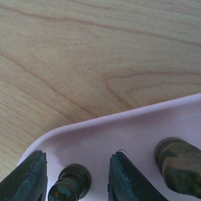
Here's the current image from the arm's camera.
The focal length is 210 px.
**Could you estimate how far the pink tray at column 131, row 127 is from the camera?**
10.0 cm

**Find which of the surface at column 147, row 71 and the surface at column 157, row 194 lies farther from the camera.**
the surface at column 147, row 71

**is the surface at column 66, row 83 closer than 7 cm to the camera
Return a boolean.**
false

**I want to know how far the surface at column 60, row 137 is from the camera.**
10.1 cm

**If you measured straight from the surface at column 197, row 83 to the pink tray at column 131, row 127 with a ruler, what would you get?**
3.7 cm

